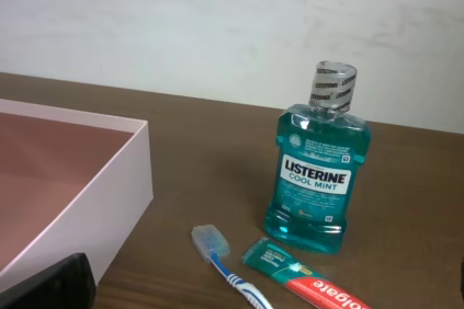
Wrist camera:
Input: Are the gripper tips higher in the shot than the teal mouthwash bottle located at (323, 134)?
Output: No.
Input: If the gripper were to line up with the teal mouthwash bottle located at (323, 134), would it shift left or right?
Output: Right, I think.
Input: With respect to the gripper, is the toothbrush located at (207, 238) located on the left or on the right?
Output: Left.
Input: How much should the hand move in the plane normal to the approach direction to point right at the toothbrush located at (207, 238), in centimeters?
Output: The alignment correction needed for the toothbrush located at (207, 238) in the gripper's own frame is 5.4 cm to the left and 14.6 cm down.
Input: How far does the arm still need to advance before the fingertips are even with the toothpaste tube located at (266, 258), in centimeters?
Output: 17.0 cm or so.
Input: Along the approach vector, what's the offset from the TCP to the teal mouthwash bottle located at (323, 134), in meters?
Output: Close to 0.183 m.
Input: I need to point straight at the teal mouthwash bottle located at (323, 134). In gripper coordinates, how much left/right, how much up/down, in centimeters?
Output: It's 4.4 cm to the right and 3.8 cm down.
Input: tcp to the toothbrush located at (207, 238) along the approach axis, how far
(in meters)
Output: Roughly 0.190 m.
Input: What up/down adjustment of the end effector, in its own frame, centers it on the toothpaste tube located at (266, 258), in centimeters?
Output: The up/down move of the end effector in its own frame that lines it up with the toothpaste tube located at (266, 258) is 15.1 cm down.
